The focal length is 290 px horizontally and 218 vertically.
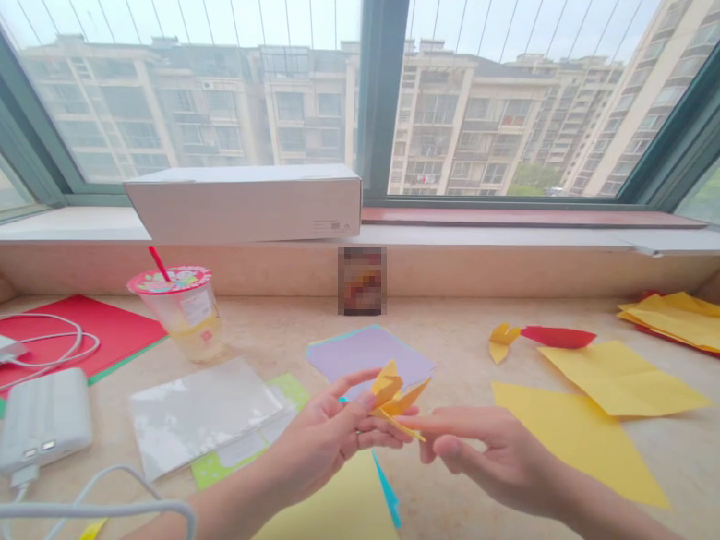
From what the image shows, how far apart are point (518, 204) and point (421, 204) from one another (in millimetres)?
253

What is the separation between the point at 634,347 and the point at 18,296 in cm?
120.0

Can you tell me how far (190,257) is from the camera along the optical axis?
22.40 inches

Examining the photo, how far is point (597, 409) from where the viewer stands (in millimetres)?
360

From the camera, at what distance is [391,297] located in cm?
64.9

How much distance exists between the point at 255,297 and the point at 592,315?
2.307 feet

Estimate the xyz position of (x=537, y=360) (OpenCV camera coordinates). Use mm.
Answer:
(276, 187, 447)

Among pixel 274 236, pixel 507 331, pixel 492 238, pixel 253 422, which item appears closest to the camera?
pixel 253 422

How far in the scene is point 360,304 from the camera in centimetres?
54.5

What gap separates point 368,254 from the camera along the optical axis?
54.0cm

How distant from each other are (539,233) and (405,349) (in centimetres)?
44.2

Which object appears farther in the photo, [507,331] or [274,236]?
[274,236]

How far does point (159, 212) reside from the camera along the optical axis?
528mm

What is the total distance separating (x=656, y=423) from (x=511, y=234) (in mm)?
446

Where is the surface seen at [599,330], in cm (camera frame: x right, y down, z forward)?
(44.0, 14.8, 53.8)

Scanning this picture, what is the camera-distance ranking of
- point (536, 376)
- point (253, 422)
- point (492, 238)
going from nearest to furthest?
point (253, 422) < point (536, 376) < point (492, 238)

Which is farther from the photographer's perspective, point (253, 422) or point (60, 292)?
point (60, 292)

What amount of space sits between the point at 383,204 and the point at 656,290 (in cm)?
66.6

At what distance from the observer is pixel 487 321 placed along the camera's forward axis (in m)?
0.57

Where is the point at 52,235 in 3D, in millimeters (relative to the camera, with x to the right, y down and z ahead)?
(-579, -85, 543)

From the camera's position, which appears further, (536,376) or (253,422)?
(536,376)

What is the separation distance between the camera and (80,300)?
1.952 ft

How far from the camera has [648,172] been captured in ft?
2.69
